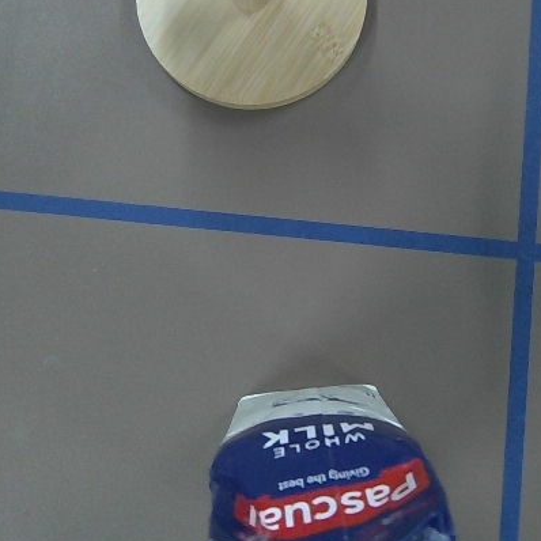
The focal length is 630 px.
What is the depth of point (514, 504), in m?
0.333
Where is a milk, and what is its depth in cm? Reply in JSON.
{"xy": [324, 498], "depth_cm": 17.7}
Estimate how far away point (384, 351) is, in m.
0.340
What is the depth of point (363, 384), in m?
0.338
